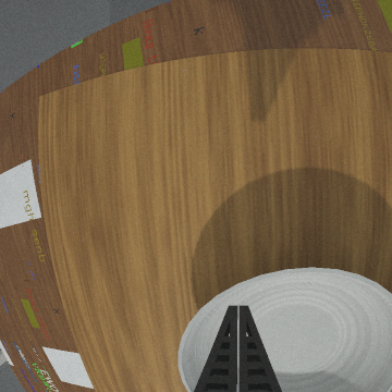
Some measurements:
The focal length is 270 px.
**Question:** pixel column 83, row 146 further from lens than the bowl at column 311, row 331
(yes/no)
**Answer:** Yes

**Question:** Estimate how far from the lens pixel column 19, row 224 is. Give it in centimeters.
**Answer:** About 26.4cm

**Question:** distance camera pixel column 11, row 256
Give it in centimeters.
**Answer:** About 27.6cm

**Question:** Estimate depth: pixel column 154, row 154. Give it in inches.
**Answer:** About 8.2in

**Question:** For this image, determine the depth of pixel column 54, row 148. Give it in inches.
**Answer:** About 9.3in

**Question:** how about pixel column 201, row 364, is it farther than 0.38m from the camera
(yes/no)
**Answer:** No

